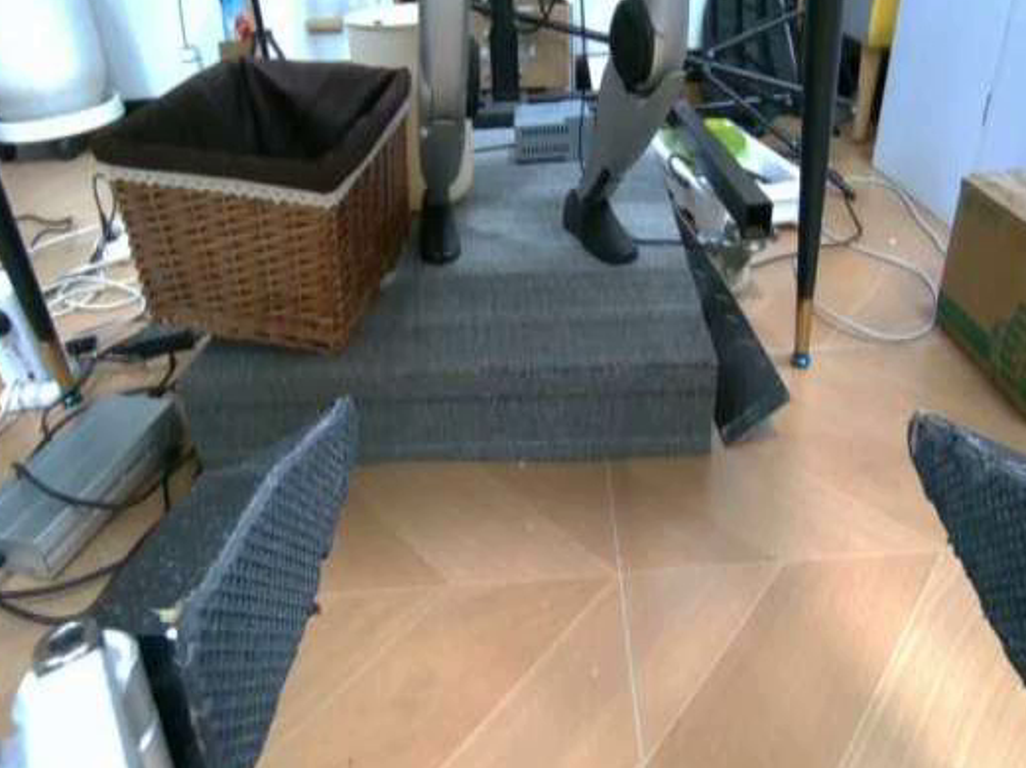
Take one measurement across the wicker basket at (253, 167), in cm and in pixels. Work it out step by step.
True span ≈ 46.1 cm
Endpoints: (253, 62), (253, 341)
Apparent span = 341 - 62 = 279 px
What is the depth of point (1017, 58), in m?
1.225
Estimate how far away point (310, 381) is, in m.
0.895
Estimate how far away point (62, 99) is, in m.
2.062
